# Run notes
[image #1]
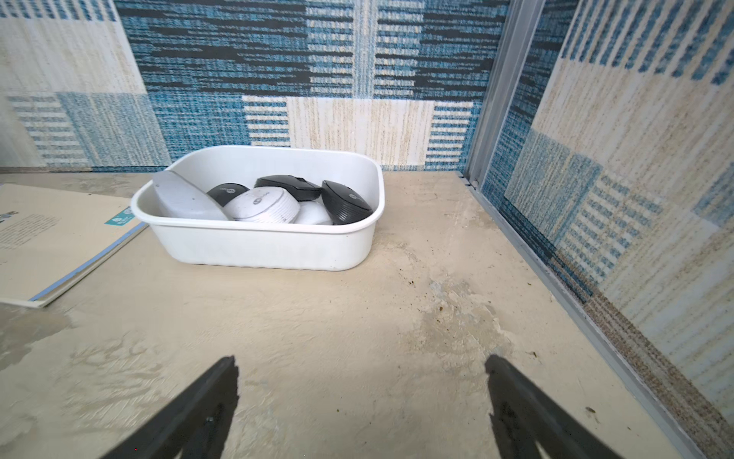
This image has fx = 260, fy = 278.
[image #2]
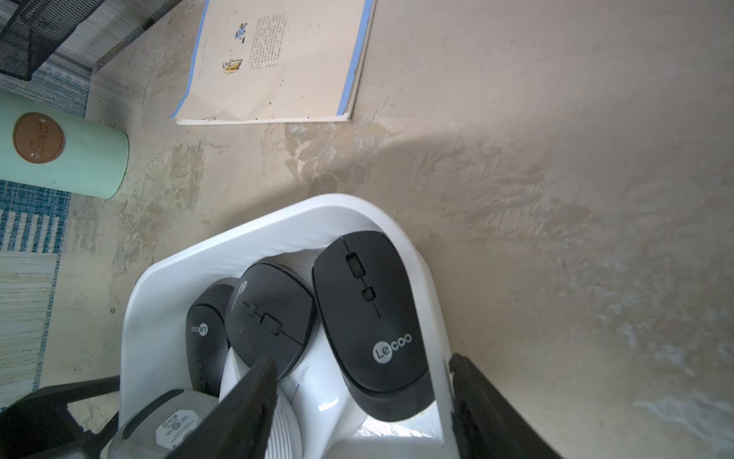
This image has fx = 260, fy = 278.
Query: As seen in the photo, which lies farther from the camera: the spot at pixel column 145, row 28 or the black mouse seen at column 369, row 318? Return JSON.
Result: {"result": "spot at pixel column 145, row 28"}
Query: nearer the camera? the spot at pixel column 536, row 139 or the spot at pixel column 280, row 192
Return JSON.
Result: {"result": "spot at pixel column 536, row 139"}
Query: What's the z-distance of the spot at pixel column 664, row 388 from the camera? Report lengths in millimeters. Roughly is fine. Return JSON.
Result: {"result_mm": 115}
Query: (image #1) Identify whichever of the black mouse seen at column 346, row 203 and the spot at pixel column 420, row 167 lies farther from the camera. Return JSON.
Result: {"result": "spot at pixel column 420, row 167"}
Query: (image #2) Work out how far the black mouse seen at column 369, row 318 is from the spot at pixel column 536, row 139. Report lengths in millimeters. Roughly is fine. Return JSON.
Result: {"result_mm": 134}
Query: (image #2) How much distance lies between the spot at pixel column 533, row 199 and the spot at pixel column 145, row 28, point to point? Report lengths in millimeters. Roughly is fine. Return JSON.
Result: {"result_mm": 627}
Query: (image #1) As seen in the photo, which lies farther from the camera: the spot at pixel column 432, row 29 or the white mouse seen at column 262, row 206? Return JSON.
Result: {"result": "spot at pixel column 432, row 29"}
